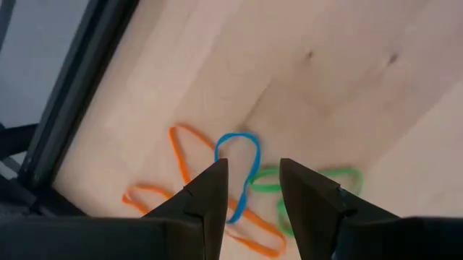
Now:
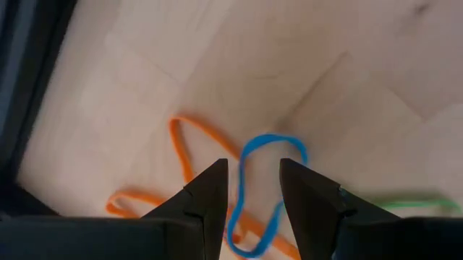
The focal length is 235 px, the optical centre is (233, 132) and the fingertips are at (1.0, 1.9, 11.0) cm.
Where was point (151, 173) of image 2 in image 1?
[156, 169]
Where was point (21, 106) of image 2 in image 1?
[66, 129]
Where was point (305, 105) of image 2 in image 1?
[254, 113]
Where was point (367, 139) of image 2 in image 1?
[295, 132]
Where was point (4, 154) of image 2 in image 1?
[47, 166]
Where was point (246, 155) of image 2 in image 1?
[218, 147]
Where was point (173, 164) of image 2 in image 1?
[172, 160]
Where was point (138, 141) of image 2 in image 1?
[147, 146]
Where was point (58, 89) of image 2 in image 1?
[92, 116]
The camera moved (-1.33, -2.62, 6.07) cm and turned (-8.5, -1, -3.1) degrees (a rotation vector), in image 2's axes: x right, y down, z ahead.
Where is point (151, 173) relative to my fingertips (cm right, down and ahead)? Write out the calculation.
In image 1: (156, 169)
Lens distortion: small
Corrected for the turn = (156, 169) rotated by (8.5, 1, 3.1) degrees = (160, 130)
Disparity in y = 130 - 173 = -43 px
Pixels from centre = 130 - 132 = -2 px
Depth = (focal length * move down - pixels from centre * move ahead) / disparity = (235 * (-2.62) - (-2) * 6.07) / (-43) = (-615.7 - (-12.14)) / (-43) = -603.56 / (-43) = 14.0 cm
Right of the camera = (x - centre x) * depth / focal length = (151 - 233) * 14.0 / 235 = -4.9 cm
Down from the camera = (y - centre y) * depth / focal length = (173 - 132) * 14.0 / 235 = 2.4 cm
Offset = (right, down, depth) - fingertips = (-4.9, 2.4, 14.0) - (1.0, 1.9, 11.0) = (-5.9, 0.5, 3.0) cm
Between the fingers? no
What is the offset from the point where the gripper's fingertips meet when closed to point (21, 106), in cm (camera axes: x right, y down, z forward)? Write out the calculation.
In image 1: (66, 129)
Lens distortion: small
Corrected for the turn = (66, 129) rotated by (8.5, 1, 3.1) degrees = (71, 85)
Disparity in x = 71 - 21 = 50 px
Pixels from centre = 71 - 233 = -162 px
Depth = (focal length * move right - pixels from centre * move ahead) / disparity = (235 * (-1.33) - (-162) * 6.07) / 50 = (-312.55 - (-983.34)) / 50 = 670.79 / 50 = 13.4 cm
Right of the camera: about -12.3 cm
Down from the camera: about -1.5 cm
Offset = (right, down, depth) - fingertips = (-12.3, -1.5, 13.4) - (1.0, 1.9, 11.0) = (-13.3, -3.4, 2.4) cm
Between the fingers? no
